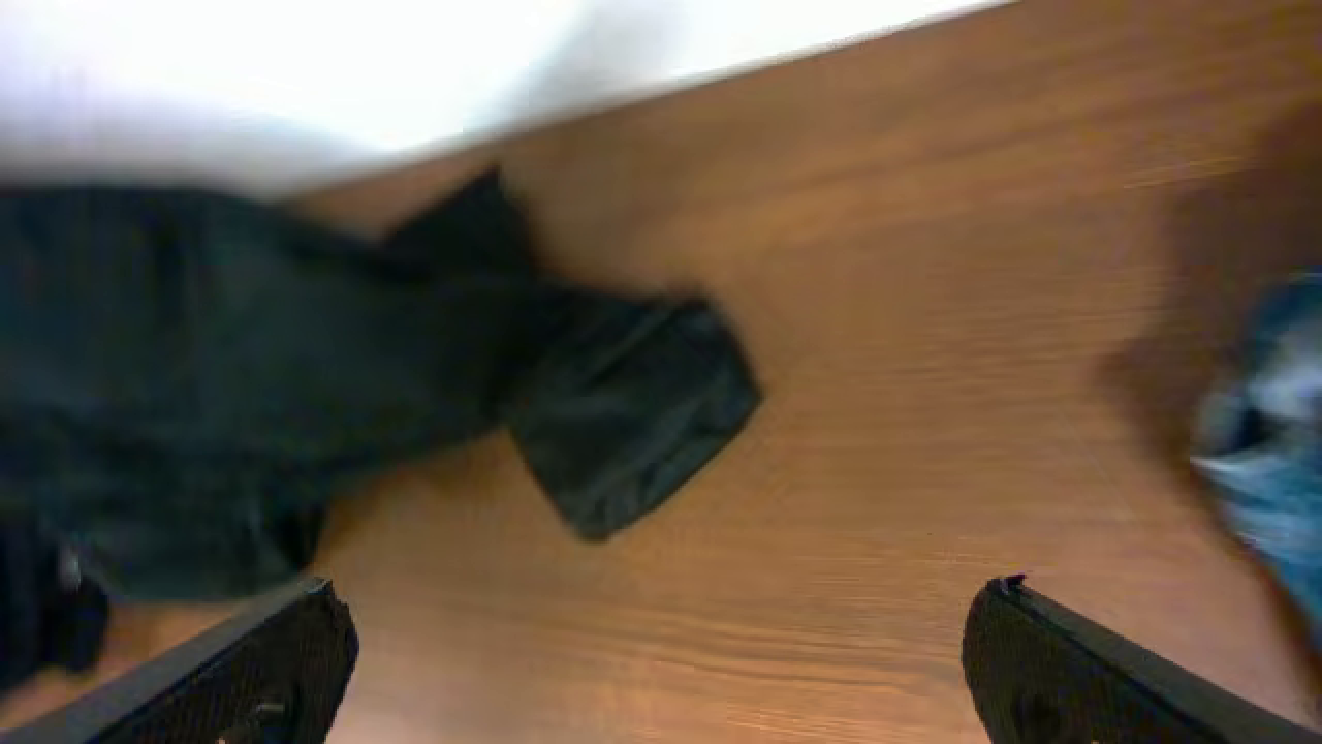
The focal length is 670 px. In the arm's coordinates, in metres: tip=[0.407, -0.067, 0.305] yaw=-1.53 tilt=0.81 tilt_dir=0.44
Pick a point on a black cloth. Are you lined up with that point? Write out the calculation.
Black cloth: at (250, 354)
Where the gripper would land if lowered vertically: (865, 589)
Offset right in the image ≈ -0.322 m
Offset up in the image ≈ 0.127 m
Image right, in the arm's axes = (cos(yaw), sin(yaw)) = (cos(-1.53), sin(-1.53)) = (0.041, -0.999)
Image up, in the arm's axes = (-sin(yaw), cos(yaw)) = (0.999, 0.041)
Move = offset right × image right + offset up × image up = -0.322 × (0.041, -0.999) + 0.127 × (0.999, 0.041) = (0.114, 0.327) m
Target = tip + move = (0.407, -0.067) + (0.114, 0.327) = (0.521, 0.260) m
Length of the move = √(0.114² + 0.327²) = 0.346 m
Lined up (within 0.02 m)? 0.346 ≥ 0.02, so no
